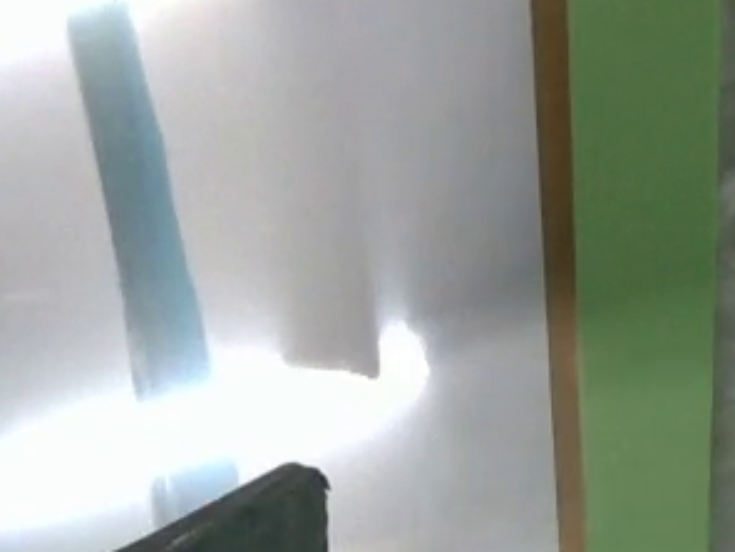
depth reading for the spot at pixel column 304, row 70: 6.6 inches.
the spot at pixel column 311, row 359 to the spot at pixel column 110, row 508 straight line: 1.7 inches.
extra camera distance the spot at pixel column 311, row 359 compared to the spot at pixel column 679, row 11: 1.2 inches.
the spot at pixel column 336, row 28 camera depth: 6.5 inches.
